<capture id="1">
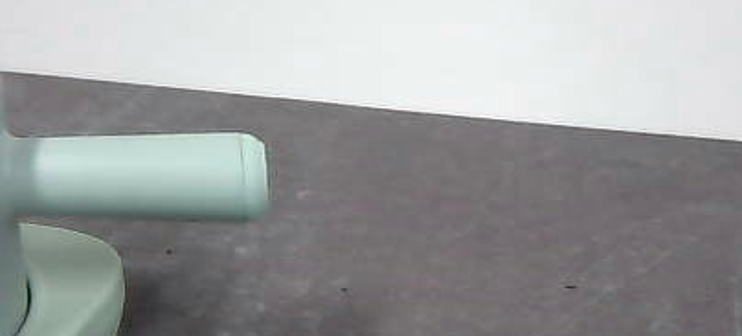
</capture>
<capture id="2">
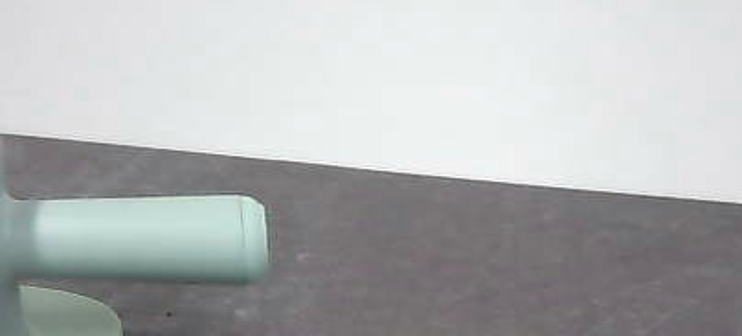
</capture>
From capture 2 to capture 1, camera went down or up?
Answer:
down
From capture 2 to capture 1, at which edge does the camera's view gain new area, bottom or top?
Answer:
bottom
